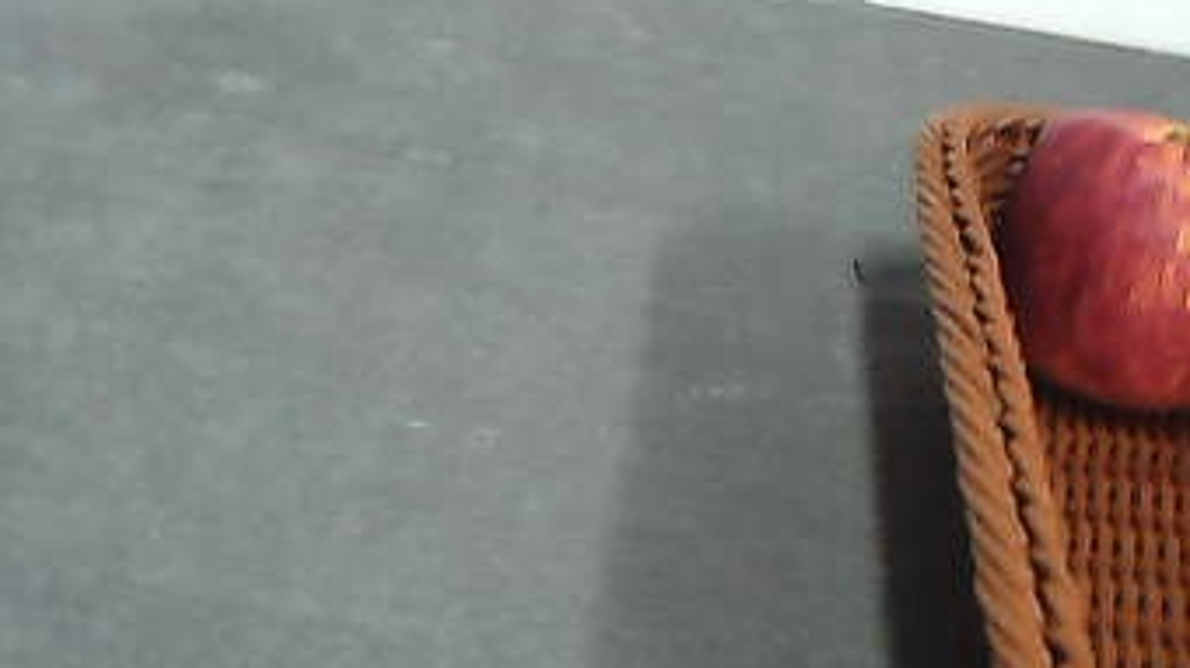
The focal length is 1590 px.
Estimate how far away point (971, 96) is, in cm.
62.5
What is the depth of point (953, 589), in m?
0.350
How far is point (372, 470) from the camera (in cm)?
35.7
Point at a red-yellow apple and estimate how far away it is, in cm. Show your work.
Pixel: (1153, 232)
Edge pixels: (1110, 400), (1181, 125)
Size in pixels = √((1181 − 1110)² + (400 − 125)²) = 284 px
Actual size ≈ 6.8 cm
Depth = focal length × actual size ÷ size in pixels = 1590 × 6.8 ÷ 284 = 38.1 cm
